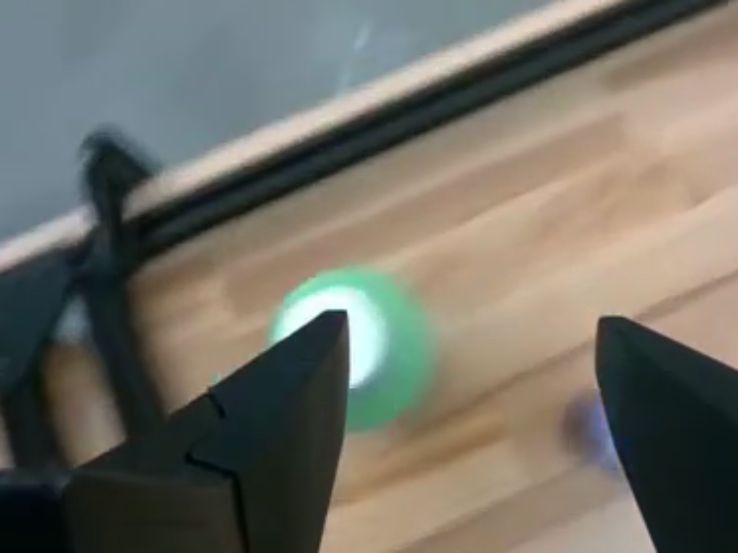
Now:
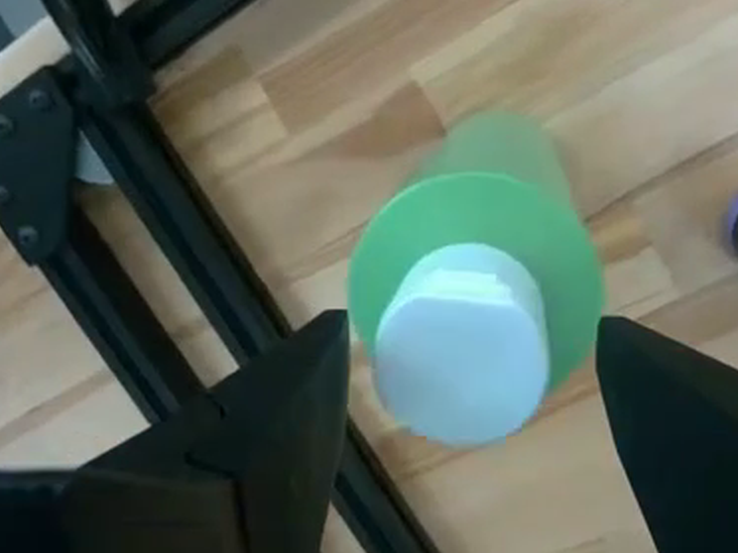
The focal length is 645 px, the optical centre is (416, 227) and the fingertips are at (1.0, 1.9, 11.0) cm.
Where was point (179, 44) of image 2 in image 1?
[163, 245]
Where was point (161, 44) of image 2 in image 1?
[151, 242]
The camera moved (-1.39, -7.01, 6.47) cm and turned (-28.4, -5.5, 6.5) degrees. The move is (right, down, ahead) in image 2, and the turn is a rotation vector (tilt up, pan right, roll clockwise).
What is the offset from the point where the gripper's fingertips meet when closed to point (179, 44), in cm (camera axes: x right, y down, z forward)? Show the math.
Same point in image 1: (163, 245)
Lens distortion: small
Corrected for the turn = (163, 245) rotated by (28.4, 5.5, -6.5) degrees = (195, -64)
Parallax in y = -64 - 44 = -108 px
Pixels from centre = -64 - 227 = -291 px
Depth = (focal length * move down - pixels from centre * move ahead) / parallax = (645 * (-7.01) - (-291) * 6.47) / (-108) = (-4521.45 - (-1882.77)) / (-108) = -2638.68 / (-108) = 24.4 cm
Right of the camera = (x - centre x) * depth / focal length = (179 - 416) * 24.4 / 645 = -9.0 cm
Down from the camera = (y - centre y) * depth / focal length = (44 - 227) * 24.4 / 645 = -6.9 cm
Offset = (right, down, depth) - fingertips = (-9.0, -6.9, 24.4) - (1.0, 1.9, 11.0) = (-10.0, -8.8, 13.4) cm
Is that point where the fingertips would close? no
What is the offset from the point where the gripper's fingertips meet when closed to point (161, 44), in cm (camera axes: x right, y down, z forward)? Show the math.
Same point in image 1: (151, 242)
Lens distortion: small
Corrected for the turn = (151, 242) rotated by (28.4, 5.5, -6.5) degrees = (182, -65)
Parallax in y = -65 - 44 = -109 px
Pixels from centre = -65 - 227 = -292 px
Depth = (focal length * move down - pixels from centre * move ahead) / parallax = (645 * (-7.01) - (-292) * 6.47) / (-109) = (-4521.45 - (-1889.24)) / (-109) = -2632.21 / (-109) = 24.1 cm
Right of the camera = (x - centre x) * depth / focal length = (161 - 416) * 24.1 / 645 = -9.5 cm
Down from the camera = (y - centre y) * depth / focal length = (44 - 227) * 24.1 / 645 = -6.8 cm
Offset = (right, down, depth) - fingertips = (-9.5, -6.8, 24.1) - (1.0, 1.9, 11.0) = (-10.5, -8.7, 13.1) cm
Is that point where the fingertips would close? no
